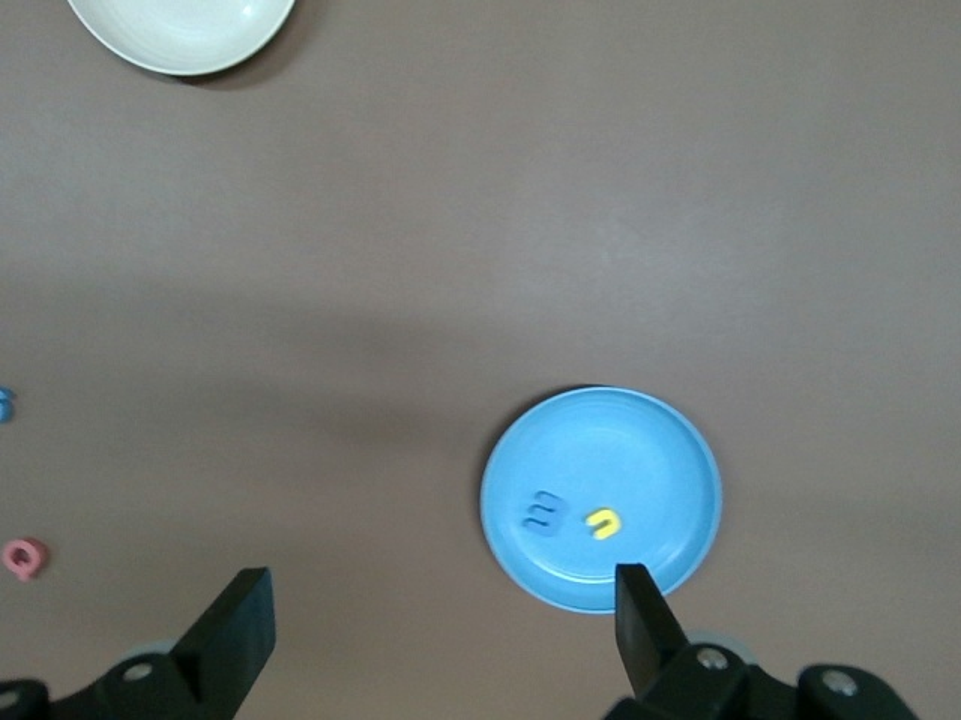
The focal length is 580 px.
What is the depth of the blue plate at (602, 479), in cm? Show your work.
Physical size ≈ 19.8 cm
Edge pixels: (487, 535), (714, 460)
Apparent size = √((714 - 487)² + (535 - 460)²) = 239 px
Depth = focal length · physical size / apparent size = 580 · 19.8 / 239 = 48.1 cm
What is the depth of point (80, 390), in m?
0.51
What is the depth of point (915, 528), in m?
0.50
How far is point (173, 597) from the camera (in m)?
0.53
